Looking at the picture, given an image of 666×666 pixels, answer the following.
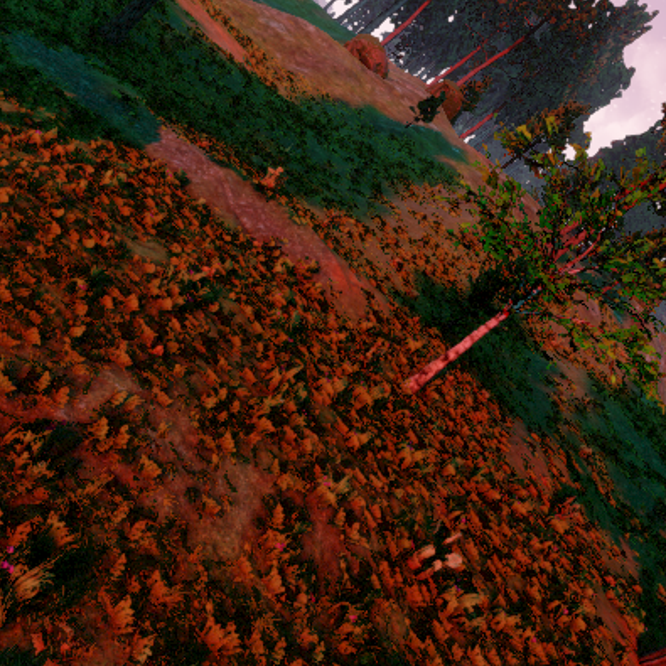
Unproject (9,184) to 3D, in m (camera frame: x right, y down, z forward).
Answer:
(-5.27, -2.46, 8.82)

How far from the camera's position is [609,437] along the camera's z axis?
796 inches

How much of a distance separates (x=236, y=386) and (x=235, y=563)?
256 centimetres

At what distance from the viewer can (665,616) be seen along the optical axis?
13247mm

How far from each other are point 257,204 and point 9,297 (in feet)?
29.5

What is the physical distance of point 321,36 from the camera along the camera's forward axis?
4133 cm

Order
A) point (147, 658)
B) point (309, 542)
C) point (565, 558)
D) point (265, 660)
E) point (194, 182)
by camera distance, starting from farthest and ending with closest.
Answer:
point (194, 182) → point (565, 558) → point (309, 542) → point (265, 660) → point (147, 658)

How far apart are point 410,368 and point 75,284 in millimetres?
8821

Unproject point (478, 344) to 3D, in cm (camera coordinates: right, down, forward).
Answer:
(525, 34, 1939)

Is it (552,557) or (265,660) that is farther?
(552,557)

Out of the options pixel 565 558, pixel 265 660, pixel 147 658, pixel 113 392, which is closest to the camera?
pixel 147 658

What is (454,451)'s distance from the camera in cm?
1221

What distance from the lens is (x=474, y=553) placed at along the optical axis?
9377mm

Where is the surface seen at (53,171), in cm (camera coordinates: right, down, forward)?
(-525, -308, 1009)

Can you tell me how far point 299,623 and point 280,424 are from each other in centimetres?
254

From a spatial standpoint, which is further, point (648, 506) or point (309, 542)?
point (648, 506)

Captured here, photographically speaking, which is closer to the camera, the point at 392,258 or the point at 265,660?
the point at 265,660

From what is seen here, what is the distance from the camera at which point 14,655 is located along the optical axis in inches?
185

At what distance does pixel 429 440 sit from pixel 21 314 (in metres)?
8.15

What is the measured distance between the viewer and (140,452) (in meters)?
6.53

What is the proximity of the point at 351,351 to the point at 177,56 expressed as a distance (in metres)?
18.4

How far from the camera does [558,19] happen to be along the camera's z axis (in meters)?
60.5

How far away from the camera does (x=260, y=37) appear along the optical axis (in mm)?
35885
